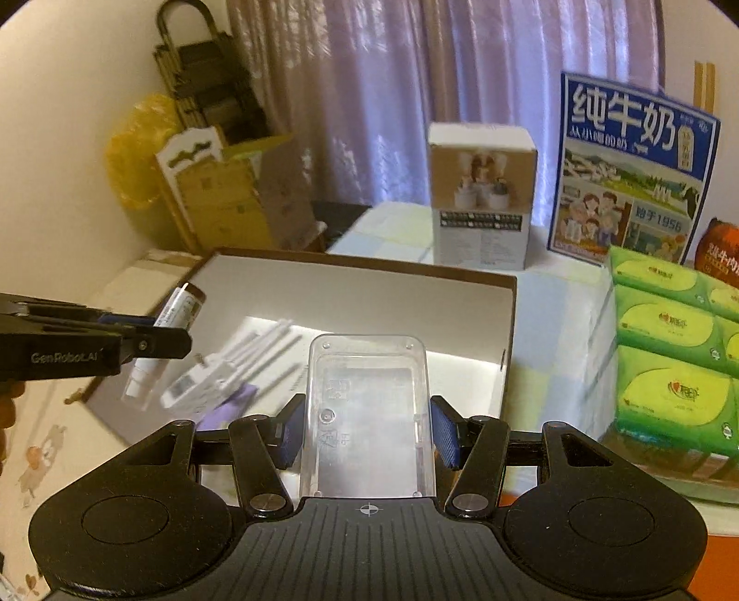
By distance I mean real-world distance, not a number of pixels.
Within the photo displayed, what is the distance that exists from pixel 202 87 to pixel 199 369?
1.610 meters

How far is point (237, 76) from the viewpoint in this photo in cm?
140.5

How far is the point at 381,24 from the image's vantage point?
1011mm

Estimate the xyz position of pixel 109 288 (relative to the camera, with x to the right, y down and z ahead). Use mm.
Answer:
(-1158, -137, 1216)

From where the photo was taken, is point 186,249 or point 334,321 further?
point 186,249

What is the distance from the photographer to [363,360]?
0.484ft

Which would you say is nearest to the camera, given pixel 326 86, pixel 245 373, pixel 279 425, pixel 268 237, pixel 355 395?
pixel 279 425

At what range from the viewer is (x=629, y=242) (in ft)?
1.269

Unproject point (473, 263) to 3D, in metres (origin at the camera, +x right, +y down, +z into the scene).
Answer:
(0.148, -0.079, 0.475)

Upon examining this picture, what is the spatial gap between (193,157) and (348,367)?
140.8 centimetres

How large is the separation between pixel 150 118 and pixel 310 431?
1492 millimetres

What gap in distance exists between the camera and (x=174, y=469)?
0.201 ft

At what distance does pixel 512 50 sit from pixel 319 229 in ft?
3.449

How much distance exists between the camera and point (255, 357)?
1.351 ft

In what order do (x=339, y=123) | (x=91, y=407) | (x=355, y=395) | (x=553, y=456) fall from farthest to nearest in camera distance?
1. (x=339, y=123)
2. (x=91, y=407)
3. (x=355, y=395)
4. (x=553, y=456)

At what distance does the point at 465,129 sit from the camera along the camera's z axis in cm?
39.3

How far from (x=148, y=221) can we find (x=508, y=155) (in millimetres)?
1562

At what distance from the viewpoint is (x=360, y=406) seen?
134 mm

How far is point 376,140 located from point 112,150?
3.812 feet

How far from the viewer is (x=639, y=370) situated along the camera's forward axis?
0.689 feet

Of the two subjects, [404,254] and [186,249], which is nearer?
[404,254]

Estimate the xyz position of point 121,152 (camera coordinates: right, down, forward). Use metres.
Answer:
(-0.970, -0.652, 0.978)

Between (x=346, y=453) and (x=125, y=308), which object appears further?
(x=125, y=308)
